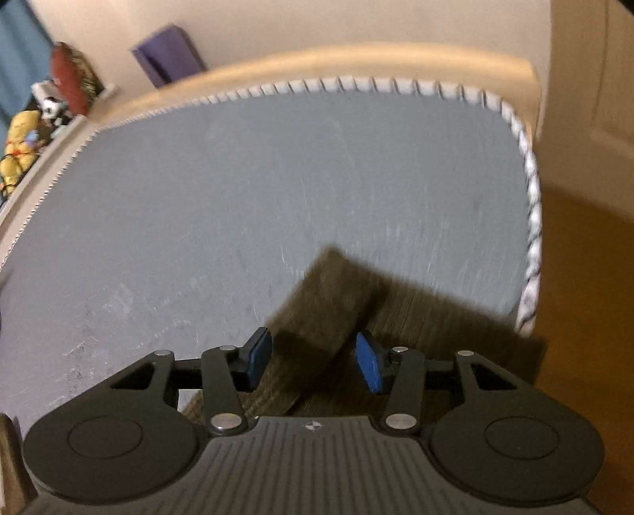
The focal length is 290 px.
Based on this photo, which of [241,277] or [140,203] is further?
[140,203]

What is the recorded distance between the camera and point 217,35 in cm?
77.4

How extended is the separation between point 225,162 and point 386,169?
0.216m

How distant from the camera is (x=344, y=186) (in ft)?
0.870

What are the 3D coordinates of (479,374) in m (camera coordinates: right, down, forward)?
(0.052, 0.034, 0.079)

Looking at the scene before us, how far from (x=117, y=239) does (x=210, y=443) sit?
43.2 centimetres

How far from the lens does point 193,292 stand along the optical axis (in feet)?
0.860

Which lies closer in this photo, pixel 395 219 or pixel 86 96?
pixel 395 219

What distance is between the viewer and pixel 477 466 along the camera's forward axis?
0.040 metres

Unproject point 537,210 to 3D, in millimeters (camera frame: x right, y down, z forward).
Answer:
(177, -45, 184)

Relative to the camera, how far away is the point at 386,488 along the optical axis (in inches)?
1.52

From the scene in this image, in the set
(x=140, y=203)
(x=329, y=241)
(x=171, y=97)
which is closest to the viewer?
(x=329, y=241)

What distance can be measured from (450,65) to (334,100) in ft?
0.542

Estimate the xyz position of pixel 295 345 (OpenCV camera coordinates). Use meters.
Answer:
(-0.012, 0.054, 0.199)

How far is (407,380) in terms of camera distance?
0.247 ft

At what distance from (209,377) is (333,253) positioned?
0.165 metres

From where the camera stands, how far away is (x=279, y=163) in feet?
1.046

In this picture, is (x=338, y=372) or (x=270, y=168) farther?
(x=270, y=168)

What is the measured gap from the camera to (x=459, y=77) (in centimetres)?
28.0

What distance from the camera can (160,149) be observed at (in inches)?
19.43

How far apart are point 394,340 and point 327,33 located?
0.835 m

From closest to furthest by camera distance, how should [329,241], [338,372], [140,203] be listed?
[338,372] < [329,241] < [140,203]

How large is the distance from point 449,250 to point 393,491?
0.614 feet
